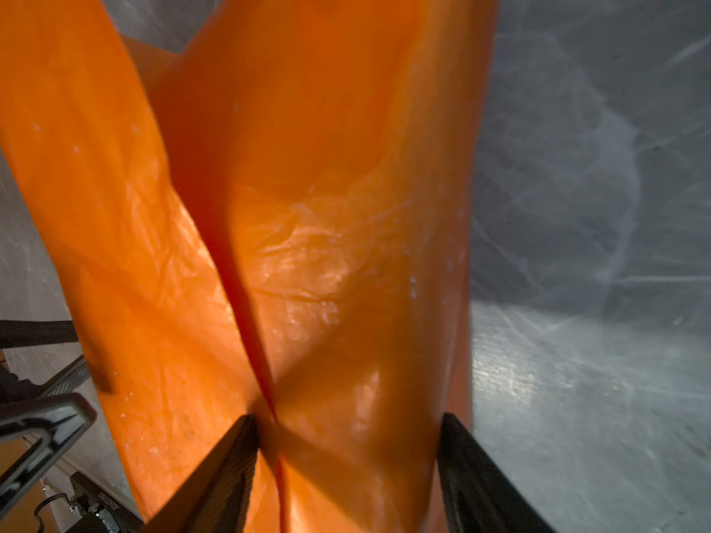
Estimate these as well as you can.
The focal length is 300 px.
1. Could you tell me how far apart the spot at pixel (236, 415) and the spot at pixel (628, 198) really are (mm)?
146
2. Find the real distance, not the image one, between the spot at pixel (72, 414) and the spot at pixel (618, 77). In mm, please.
225
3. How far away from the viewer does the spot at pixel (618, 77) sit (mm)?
93
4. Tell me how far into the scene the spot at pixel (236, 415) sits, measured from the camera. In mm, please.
102
